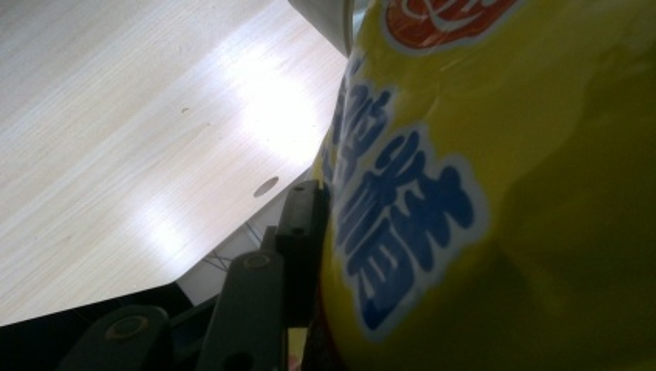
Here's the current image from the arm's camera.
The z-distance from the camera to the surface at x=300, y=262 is 9 centimeters.
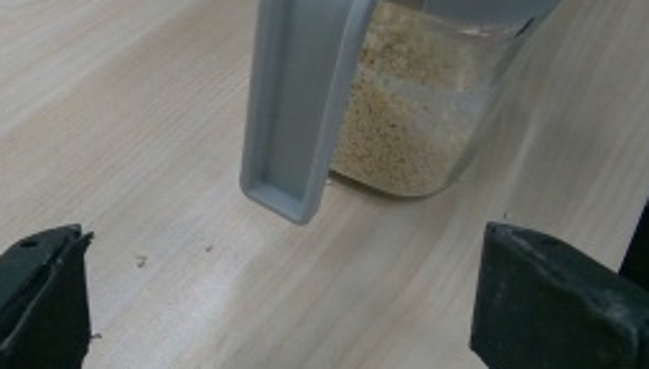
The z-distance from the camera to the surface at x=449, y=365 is 16 centimeters.
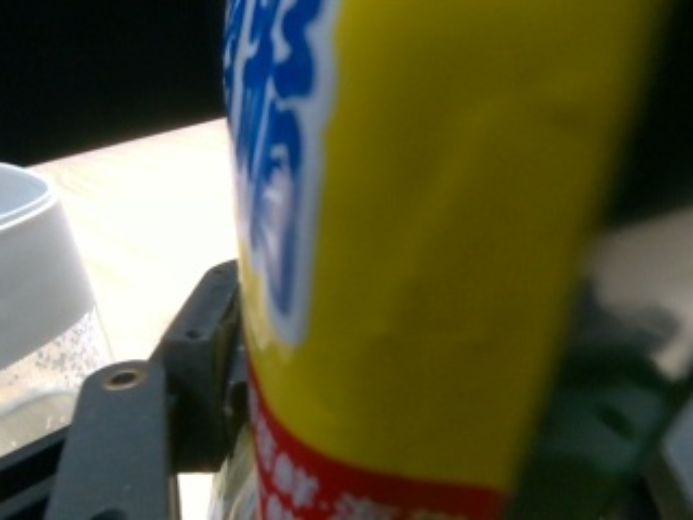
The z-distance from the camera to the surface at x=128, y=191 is 43 centimeters.
